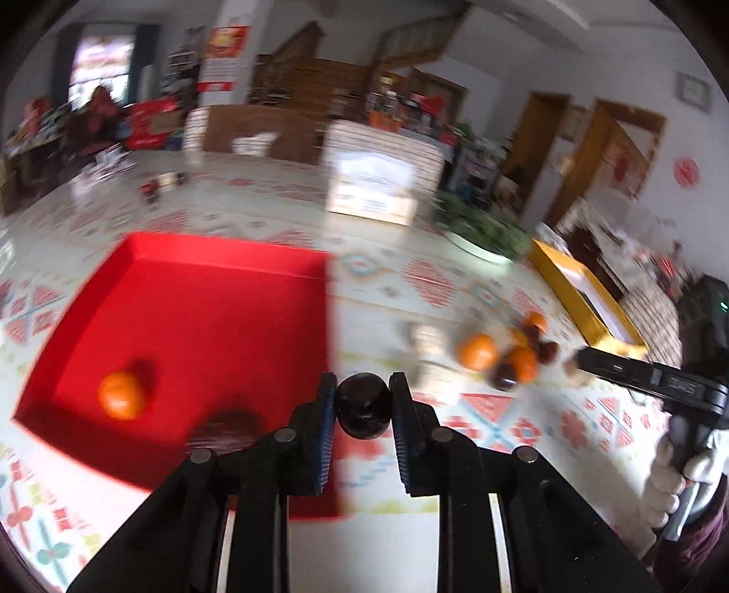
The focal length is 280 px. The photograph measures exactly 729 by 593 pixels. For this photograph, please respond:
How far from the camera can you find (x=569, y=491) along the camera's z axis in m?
0.045

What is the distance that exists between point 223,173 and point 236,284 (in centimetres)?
38.6

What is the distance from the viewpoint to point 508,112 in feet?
10.458

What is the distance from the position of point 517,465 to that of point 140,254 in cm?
35.6

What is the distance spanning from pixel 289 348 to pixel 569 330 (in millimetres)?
435

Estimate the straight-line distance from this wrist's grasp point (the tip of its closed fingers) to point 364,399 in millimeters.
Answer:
25

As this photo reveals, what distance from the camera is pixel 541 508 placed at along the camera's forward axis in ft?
0.144

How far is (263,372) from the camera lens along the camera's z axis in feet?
0.638

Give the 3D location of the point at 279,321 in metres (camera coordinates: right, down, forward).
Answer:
(-0.074, 0.012, 0.236)

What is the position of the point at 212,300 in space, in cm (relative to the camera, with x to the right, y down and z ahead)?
(-13.8, -0.6, 22.9)

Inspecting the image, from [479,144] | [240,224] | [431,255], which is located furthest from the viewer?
[479,144]

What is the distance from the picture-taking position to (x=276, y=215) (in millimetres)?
387

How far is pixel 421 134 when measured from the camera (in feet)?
8.117

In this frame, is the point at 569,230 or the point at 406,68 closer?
the point at 569,230

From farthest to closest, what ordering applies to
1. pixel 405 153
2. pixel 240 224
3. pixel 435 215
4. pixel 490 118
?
pixel 490 118, pixel 405 153, pixel 435 215, pixel 240 224

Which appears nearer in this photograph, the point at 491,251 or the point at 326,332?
the point at 326,332

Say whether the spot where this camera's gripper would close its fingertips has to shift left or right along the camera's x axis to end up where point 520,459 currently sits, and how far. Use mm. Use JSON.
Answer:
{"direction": "right", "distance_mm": 46}

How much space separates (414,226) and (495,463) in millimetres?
468

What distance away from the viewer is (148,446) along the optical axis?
4.78 inches

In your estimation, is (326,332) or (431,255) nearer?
(326,332)

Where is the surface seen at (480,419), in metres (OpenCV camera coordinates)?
(0.101, 0.097, 0.214)

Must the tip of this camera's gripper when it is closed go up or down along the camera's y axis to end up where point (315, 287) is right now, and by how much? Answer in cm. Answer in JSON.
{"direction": "up", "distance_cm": 5.5}

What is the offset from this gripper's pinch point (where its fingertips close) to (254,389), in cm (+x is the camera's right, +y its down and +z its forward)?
(-7.6, 2.3, 5.0)

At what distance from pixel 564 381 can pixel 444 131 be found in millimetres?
2910

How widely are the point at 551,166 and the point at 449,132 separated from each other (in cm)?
121.1

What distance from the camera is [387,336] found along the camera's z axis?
0.858 feet

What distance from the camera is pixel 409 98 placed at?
8.189ft
